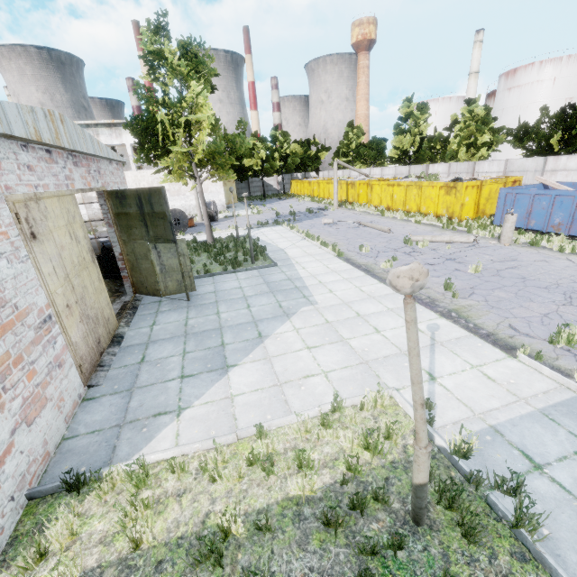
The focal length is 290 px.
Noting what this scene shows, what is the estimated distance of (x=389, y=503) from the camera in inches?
148

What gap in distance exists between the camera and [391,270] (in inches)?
93.5

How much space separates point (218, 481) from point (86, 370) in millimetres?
4227

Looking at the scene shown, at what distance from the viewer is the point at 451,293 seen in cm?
948

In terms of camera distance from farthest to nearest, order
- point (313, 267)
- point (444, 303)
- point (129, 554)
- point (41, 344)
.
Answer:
point (313, 267)
point (444, 303)
point (41, 344)
point (129, 554)

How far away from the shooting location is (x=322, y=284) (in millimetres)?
11070

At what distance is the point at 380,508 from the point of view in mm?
3705

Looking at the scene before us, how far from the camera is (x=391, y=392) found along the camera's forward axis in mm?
5441

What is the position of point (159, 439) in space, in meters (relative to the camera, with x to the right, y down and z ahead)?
(-2.22, 2.59, 4.96)

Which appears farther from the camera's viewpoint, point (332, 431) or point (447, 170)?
point (447, 170)

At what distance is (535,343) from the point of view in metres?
6.66

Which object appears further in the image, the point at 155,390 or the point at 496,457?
the point at 155,390

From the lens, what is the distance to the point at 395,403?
5316mm

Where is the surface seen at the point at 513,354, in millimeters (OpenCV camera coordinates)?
(4955, 1460, 6355)

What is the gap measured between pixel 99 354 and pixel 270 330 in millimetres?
4321

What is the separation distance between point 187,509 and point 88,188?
28.4 feet

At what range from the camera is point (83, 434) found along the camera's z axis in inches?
204

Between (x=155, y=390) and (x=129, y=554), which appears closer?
(x=129, y=554)

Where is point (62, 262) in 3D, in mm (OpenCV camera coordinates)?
(-4868, -554, 6219)

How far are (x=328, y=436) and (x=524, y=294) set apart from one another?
8.31m

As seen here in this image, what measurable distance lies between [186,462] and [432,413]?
157 inches

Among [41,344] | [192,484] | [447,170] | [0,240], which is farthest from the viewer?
[447,170]

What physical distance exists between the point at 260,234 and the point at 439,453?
60.3ft
